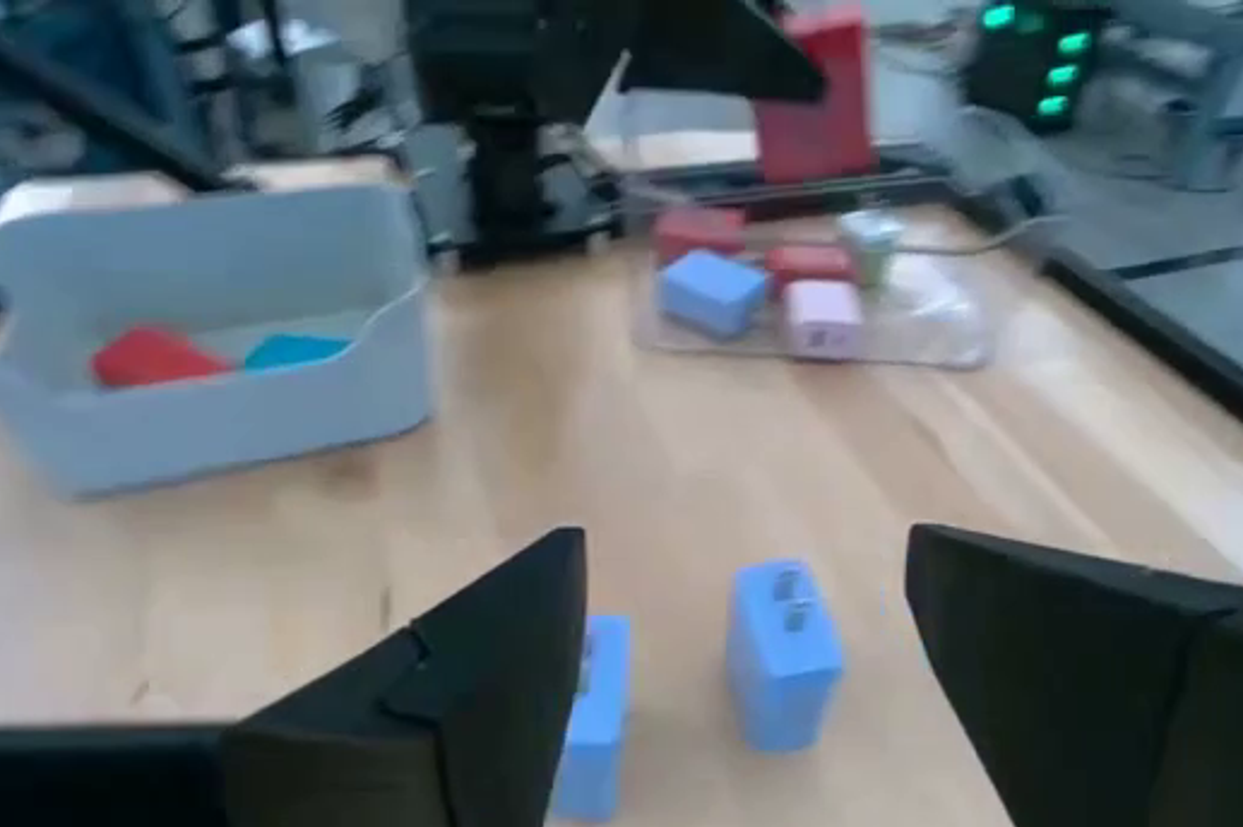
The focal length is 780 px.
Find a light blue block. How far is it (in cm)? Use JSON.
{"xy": [712, 289], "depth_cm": 47.6}
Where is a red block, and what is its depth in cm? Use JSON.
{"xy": [150, 357], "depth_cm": 39.0}
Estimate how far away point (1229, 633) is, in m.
0.056
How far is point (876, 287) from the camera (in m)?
0.541
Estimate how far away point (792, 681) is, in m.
0.258
